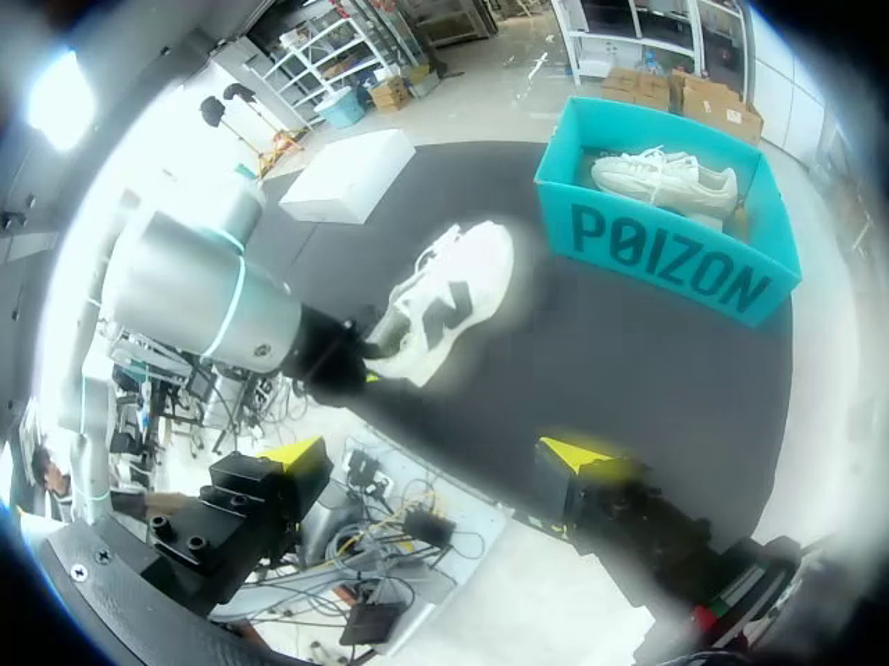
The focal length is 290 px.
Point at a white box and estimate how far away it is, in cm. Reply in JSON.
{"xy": [343, 183], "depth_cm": 63.3}
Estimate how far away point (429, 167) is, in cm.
67.3
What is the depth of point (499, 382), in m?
0.422
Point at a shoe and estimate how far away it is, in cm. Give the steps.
Pixel: (454, 290)
Opposite edges: (413, 274), (468, 328)
Size in pixels = √((468 − 413)² + (328 − 274)²) = 77 px
True size ≈ 10.7 cm
Depth = focal length × true size ÷ size in pixels = 290 × 10.7 ÷ 77 = 40.3 cm
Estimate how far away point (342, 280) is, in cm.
64.9
